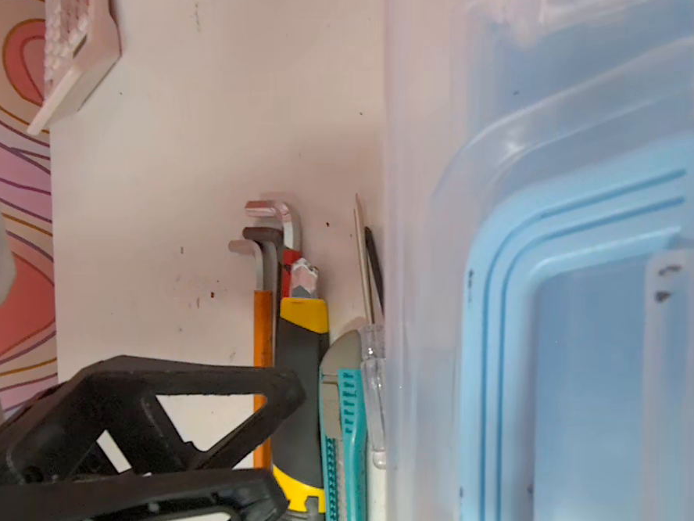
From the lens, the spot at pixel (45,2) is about seventy-five centimetres away.
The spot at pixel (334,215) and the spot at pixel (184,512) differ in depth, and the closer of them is the spot at pixel (184,512).
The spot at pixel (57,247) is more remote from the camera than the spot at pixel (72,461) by forty-six centimetres.
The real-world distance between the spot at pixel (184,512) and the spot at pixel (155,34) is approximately forty-three centimetres.
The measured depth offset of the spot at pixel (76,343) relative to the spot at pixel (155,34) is twelve centimetres.
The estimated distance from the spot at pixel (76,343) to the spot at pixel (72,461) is forty-six centimetres.
